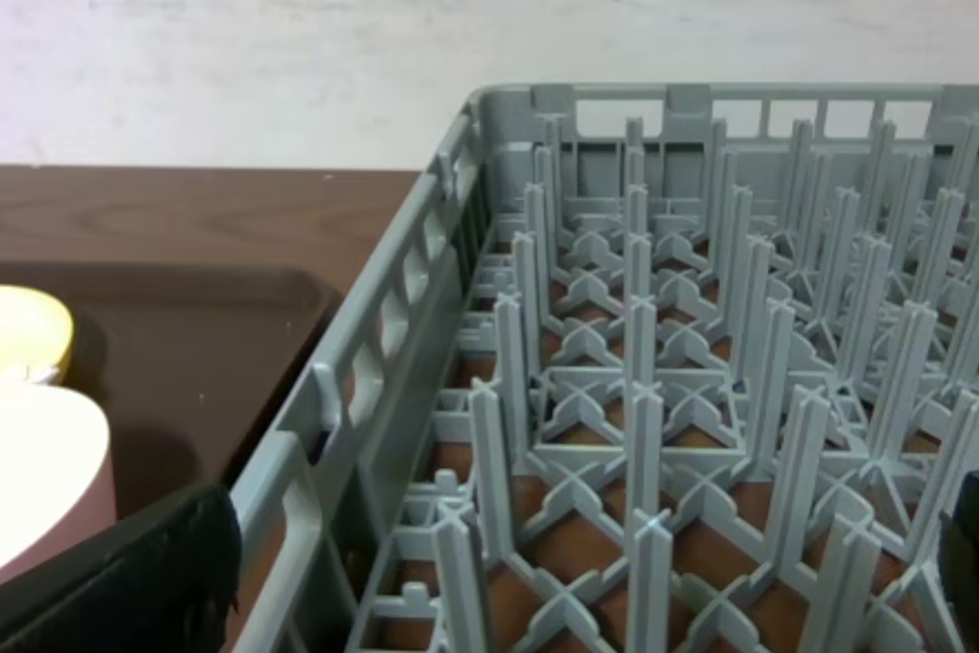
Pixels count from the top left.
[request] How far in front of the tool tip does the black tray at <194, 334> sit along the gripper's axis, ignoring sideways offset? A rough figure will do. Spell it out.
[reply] twenty-nine centimetres
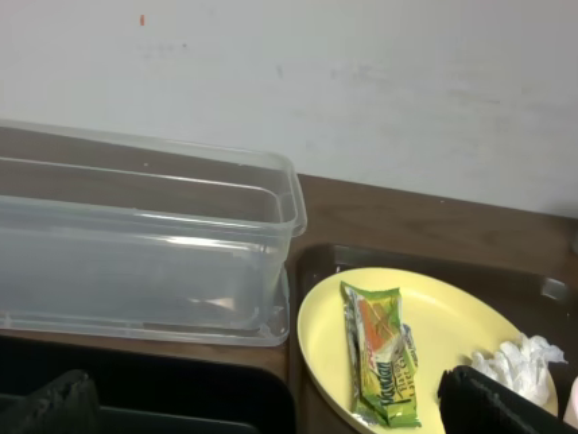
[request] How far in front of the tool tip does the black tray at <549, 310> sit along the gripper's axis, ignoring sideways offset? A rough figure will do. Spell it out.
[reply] twenty-seven centimetres
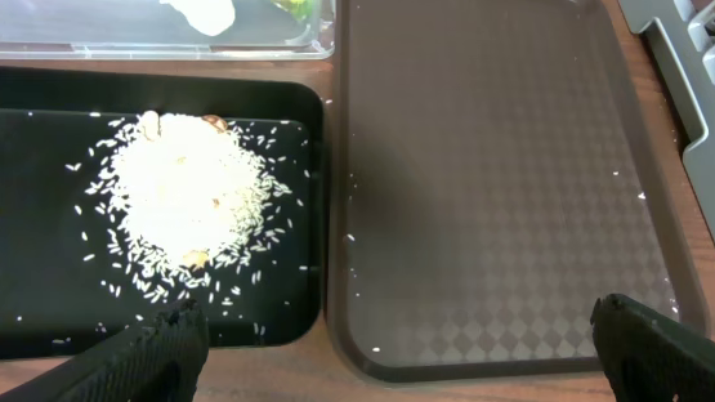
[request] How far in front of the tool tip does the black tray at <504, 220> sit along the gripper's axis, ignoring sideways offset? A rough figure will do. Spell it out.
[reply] twenty-two centimetres
